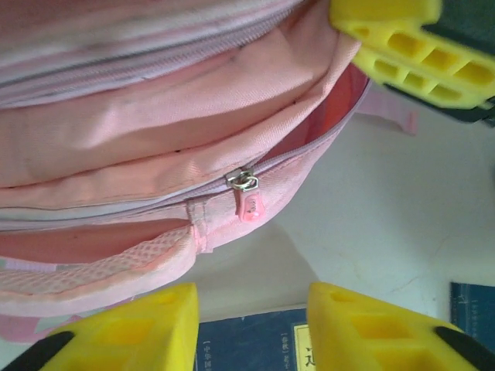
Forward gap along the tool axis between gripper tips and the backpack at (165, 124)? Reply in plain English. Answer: The forward offset of the backpack at (165, 124) from the gripper's fingertips along the gripper's axis is 3.8 cm.
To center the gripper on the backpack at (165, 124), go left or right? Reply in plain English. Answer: Aligning the TCP with the backpack at (165, 124) requires a shift to the left.
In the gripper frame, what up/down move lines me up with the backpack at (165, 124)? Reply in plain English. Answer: The up/down offset of the backpack at (165, 124) from the tool axis, in the tool frame, is 4.4 cm up.
